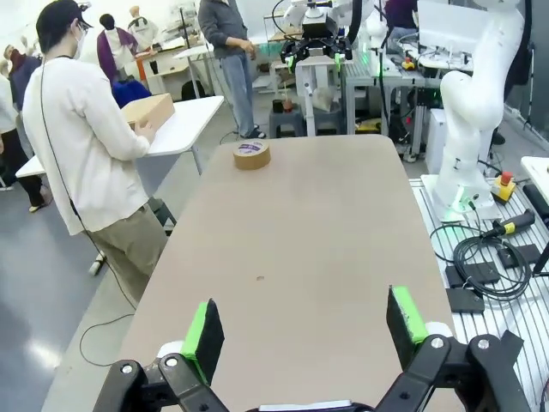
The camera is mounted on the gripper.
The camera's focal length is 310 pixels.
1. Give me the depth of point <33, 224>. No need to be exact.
Maybe 251 cm.
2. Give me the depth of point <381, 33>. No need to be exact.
Maybe 185 cm.
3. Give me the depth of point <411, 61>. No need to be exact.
Maybe 209 cm.
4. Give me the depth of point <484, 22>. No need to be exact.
Maybe 149 cm.
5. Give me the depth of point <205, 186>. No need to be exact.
Maybe 88 cm.
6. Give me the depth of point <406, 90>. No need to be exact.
Maybe 224 cm.
